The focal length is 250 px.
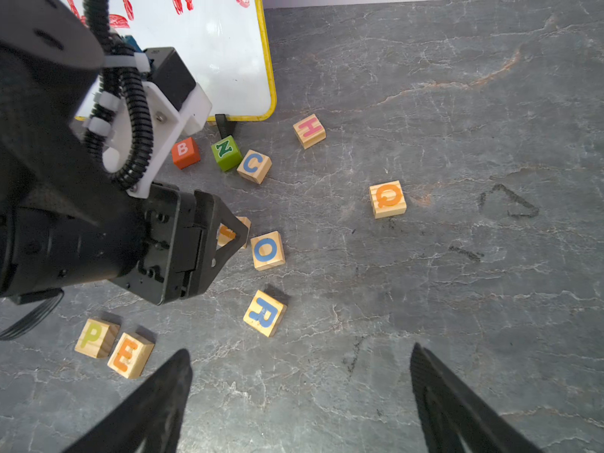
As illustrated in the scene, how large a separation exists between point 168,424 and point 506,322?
25.0cm

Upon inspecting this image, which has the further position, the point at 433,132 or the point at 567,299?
the point at 433,132

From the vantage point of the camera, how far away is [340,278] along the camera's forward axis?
0.250m

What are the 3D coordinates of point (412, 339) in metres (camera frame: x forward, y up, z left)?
(0.221, -0.090, -0.095)

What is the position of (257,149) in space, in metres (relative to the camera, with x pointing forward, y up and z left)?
(0.324, 0.093, 0.057)

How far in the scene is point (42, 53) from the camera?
0.204 ft

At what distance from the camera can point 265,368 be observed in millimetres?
233

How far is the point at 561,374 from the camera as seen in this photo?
19.6 centimetres

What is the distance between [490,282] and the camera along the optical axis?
0.226 m

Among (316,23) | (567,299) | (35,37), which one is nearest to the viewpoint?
(35,37)

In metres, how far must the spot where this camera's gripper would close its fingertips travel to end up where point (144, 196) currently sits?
0.119

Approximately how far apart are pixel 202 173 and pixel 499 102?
1.183ft

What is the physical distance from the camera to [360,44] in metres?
0.358

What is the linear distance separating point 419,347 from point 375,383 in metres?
0.150

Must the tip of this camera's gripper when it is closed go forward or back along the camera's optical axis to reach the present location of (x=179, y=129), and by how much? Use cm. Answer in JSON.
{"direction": "forward", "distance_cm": 6.0}

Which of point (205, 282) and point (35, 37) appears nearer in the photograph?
point (35, 37)

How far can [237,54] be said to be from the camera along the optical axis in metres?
0.269

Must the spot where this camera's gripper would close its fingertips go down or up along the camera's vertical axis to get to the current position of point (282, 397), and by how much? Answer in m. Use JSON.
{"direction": "down", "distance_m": 0.089}

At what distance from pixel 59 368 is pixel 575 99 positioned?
0.613 meters

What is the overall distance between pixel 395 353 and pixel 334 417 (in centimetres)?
7.0

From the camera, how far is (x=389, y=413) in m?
0.206

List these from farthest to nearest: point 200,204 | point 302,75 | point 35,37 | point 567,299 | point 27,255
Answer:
point 302,75, point 567,299, point 200,204, point 27,255, point 35,37

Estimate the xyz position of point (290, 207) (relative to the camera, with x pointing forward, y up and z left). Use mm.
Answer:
(287, 21, 13)

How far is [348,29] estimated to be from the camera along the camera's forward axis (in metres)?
0.373

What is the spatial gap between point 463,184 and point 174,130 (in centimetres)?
26.7

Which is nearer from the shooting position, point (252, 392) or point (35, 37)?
point (35, 37)

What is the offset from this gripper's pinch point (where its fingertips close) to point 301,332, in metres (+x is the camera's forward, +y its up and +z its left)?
(0.143, -0.043, 0.000)
